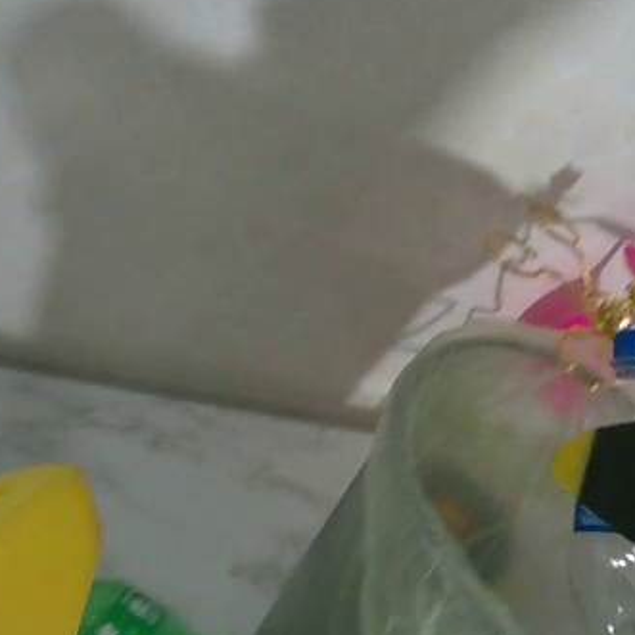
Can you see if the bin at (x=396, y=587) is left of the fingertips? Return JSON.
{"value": true}
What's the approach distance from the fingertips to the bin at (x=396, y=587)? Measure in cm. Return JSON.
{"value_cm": 16.3}
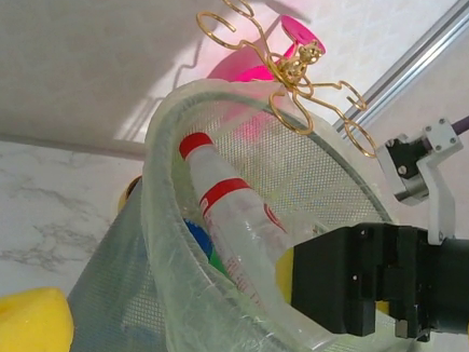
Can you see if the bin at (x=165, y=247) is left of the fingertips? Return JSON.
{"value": true}
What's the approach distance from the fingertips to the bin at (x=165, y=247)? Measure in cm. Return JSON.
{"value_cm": 12.4}
